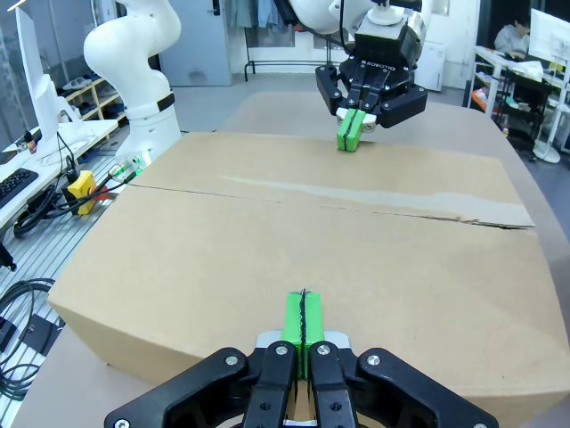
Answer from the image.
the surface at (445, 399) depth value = 7.1cm
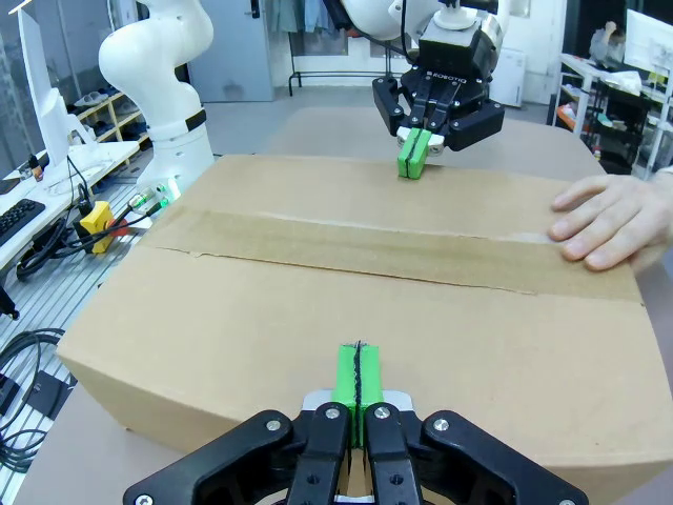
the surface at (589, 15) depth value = 259.5cm
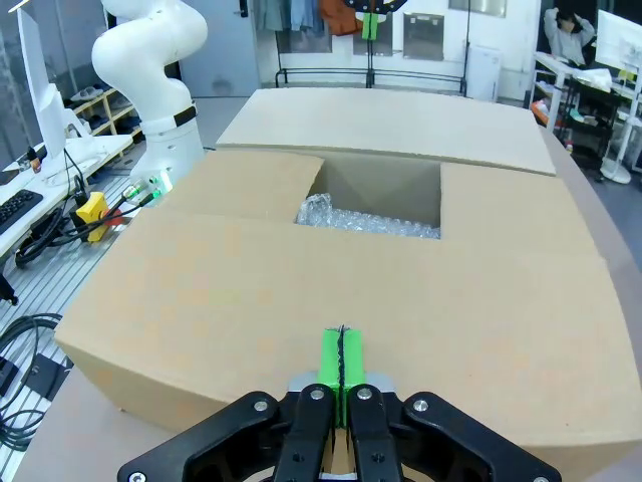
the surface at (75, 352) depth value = 17.3cm
